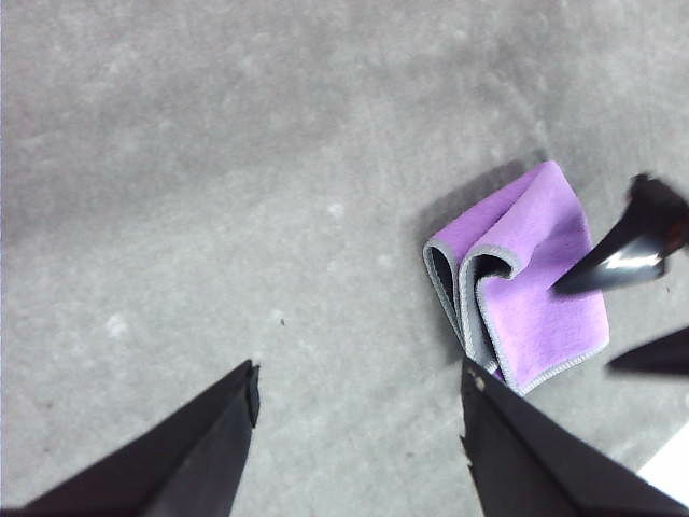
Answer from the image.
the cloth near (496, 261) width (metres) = 0.108
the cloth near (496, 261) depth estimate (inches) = 11.7
